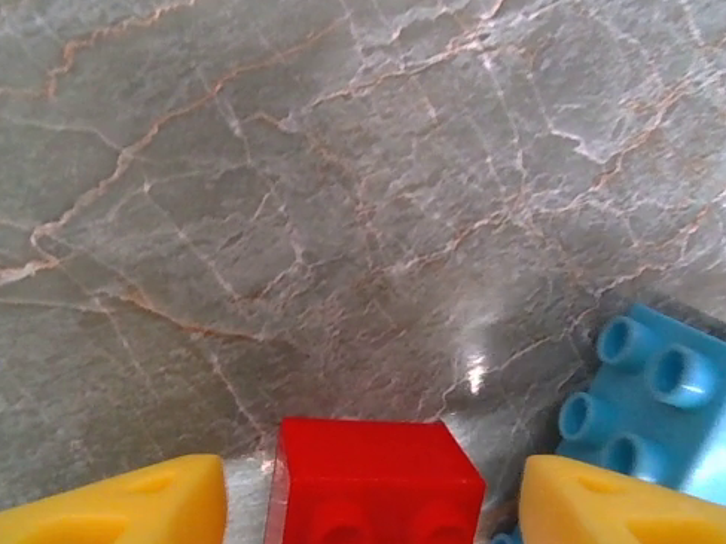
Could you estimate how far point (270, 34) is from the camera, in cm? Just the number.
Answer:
8.8
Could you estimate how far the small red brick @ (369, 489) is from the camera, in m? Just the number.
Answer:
0.089
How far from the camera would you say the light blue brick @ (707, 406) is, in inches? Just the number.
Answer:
3.4
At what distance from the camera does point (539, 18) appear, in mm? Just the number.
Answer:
96
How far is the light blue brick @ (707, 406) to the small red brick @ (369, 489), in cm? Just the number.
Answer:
5.2
